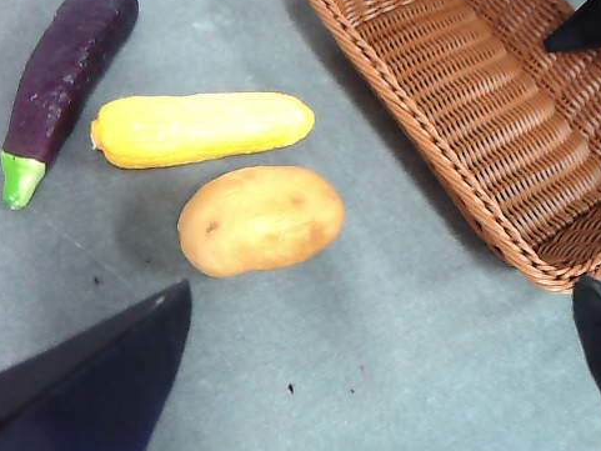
Prompt: Would the gripper still be short of the potato near <260, 220> after advancing 0.2 m in the direction it points? (yes/no)
Response: No

Prompt: How far should you strafe to line up with the potato near <260, 220> in meters? No need to be exact.
Response: Probably 0.07 m left.

